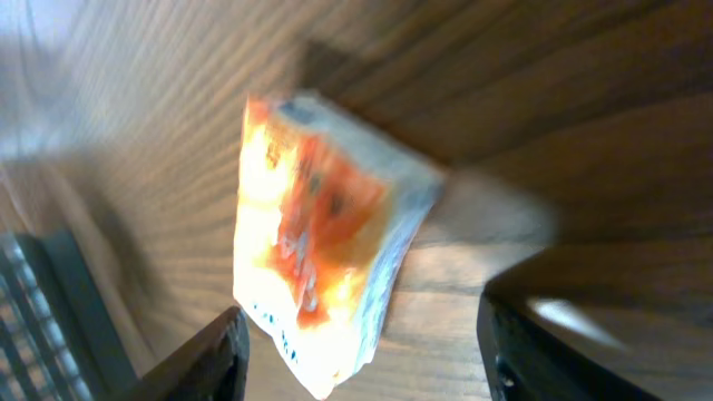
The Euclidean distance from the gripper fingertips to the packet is 0.041 meters.
